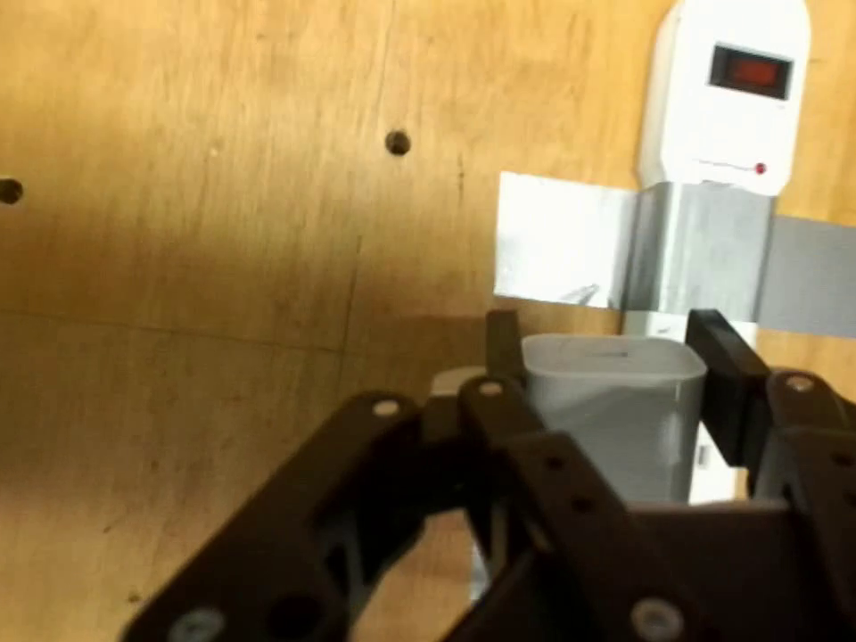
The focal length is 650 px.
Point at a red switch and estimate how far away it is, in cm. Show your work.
Position in the image: (753, 74)
Edge pixels: (731, 68), (777, 75)
Span in the image = √((777 - 731)² + (75 - 68)²) = 47 px
Physical span ≈ 1.7 cm
Distance = focal length · physical span / span in the image = 650 · 1.7 / 47 = 23.5 cm
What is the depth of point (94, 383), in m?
0.23
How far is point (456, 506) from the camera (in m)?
0.12
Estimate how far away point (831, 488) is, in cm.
8.9
